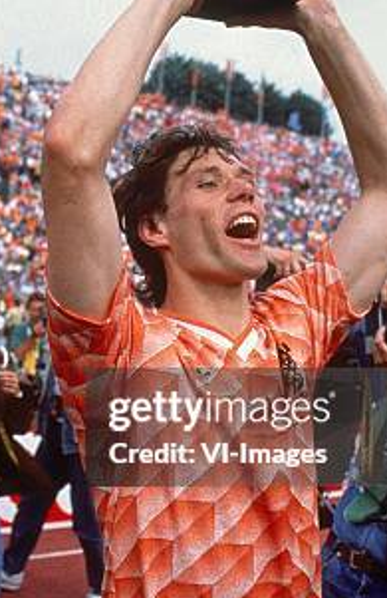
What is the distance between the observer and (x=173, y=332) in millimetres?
1760

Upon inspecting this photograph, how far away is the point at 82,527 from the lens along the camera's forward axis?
5.83 m

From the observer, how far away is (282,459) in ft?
5.78

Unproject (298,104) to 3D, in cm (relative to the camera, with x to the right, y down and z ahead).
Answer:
(846, -1563, 7787)

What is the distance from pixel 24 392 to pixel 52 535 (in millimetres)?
3376

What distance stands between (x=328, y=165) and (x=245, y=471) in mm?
36618

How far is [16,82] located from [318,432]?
29228mm

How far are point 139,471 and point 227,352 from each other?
0.86ft

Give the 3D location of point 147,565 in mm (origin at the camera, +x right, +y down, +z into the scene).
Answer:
(-75, 437, 1654)

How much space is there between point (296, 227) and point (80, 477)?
82.1ft

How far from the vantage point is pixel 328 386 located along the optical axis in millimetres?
2924

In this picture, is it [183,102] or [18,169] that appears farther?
[183,102]

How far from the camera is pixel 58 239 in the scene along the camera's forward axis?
1539mm

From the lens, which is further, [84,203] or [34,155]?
[34,155]

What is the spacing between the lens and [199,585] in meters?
1.65

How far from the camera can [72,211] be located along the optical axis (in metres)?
1.52

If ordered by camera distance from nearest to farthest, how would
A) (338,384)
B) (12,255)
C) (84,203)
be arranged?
1. (84,203)
2. (338,384)
3. (12,255)

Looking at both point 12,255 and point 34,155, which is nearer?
point 12,255

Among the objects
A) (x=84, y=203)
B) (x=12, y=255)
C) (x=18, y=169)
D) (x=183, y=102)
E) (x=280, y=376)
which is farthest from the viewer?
(x=183, y=102)

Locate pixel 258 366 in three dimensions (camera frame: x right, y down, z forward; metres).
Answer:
(0.12, 0.12, 1.80)

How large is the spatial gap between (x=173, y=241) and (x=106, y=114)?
0.39 m

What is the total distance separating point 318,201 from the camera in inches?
1343

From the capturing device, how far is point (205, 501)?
5.52ft
